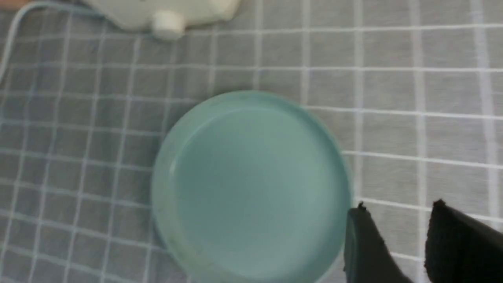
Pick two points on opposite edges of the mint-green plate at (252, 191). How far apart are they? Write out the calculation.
True size: about 19.2 cm
Opposite edges: (151, 186), (349, 186)
Size in pixels = 349 - 151 = 198 px
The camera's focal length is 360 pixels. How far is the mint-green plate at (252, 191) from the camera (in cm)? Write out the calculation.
Depth = focal length * true size / size in pixels = 360 * 19.2 / 198 = 34.9 cm
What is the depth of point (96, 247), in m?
0.37
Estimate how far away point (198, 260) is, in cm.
33.0
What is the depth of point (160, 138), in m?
0.37
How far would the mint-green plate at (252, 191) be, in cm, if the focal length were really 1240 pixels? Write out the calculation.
Depth = focal length * true size / size in pixels = 1240 * 19.2 / 198 = 120.2 cm
